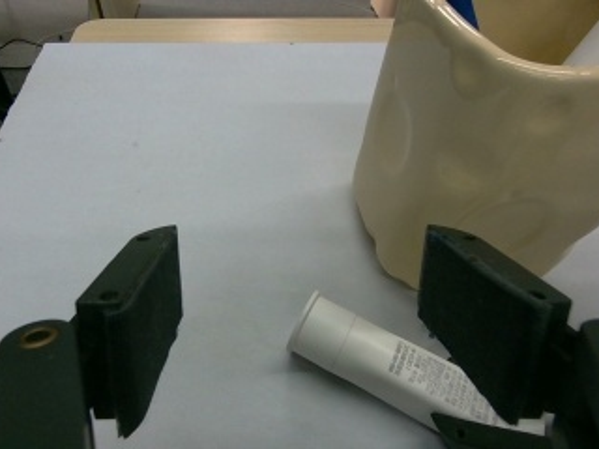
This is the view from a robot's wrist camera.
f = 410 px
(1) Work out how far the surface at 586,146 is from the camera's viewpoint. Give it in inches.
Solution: 4.9 in
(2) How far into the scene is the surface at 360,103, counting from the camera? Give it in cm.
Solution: 29.5 cm
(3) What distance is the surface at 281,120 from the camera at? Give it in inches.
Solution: 10.7 in
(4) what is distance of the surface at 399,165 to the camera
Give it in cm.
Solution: 15.9 cm
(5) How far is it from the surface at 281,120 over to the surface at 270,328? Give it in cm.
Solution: 15.0 cm
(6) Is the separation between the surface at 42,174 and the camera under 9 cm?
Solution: no
